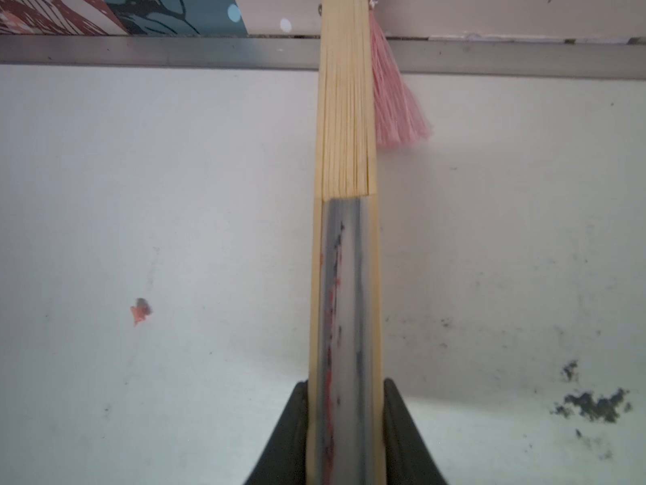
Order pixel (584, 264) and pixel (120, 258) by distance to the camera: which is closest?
pixel (584, 264)
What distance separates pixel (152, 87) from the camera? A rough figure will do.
0.16 m
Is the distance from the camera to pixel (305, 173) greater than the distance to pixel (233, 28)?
no
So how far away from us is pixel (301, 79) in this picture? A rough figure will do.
0.15 m
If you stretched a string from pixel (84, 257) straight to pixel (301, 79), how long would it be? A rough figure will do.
0.14 m
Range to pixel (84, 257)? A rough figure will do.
0.15 m
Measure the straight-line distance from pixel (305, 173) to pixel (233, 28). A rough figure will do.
0.12 m
